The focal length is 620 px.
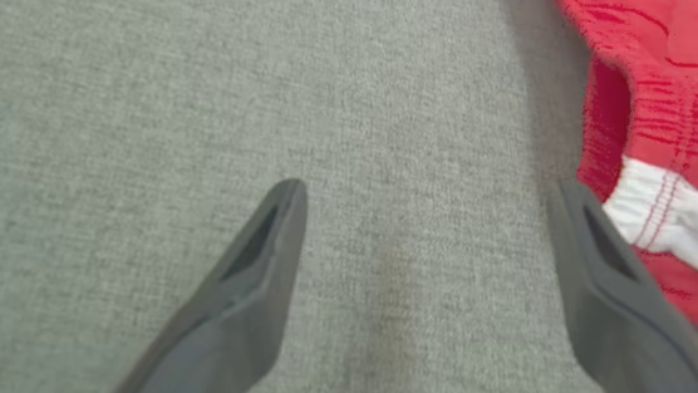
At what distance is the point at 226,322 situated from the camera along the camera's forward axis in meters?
0.08

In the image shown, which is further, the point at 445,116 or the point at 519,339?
the point at 445,116

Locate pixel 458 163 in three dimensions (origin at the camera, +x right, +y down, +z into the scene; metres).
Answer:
(0.030, -0.009, 0.168)

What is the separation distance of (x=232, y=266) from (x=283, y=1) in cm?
11.8

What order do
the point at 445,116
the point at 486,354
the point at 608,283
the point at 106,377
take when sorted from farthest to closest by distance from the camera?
the point at 445,116 > the point at 486,354 > the point at 106,377 > the point at 608,283

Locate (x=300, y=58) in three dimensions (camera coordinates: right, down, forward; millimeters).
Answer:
(-14, -39, 173)

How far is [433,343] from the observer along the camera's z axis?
5.53 inches

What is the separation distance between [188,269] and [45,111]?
1.96 inches

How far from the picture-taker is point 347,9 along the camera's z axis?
0.630 ft

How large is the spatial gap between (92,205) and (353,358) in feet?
0.21

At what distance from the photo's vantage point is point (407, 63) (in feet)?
0.61

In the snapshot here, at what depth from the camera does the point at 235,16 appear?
17.5 centimetres

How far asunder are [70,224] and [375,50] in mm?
97

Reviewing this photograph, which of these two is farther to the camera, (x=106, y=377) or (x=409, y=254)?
(x=409, y=254)

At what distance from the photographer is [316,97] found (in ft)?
0.55

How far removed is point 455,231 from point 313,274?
3.9 centimetres

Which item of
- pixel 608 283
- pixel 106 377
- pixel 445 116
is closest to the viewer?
pixel 608 283

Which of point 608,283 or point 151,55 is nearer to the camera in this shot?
point 608,283

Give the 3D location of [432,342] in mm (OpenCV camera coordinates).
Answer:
(19, 33, 140)

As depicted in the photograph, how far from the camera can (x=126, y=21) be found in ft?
0.54

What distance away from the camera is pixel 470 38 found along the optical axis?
7.97 inches

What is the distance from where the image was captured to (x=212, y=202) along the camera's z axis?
0.14 meters

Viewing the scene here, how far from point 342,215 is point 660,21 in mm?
134
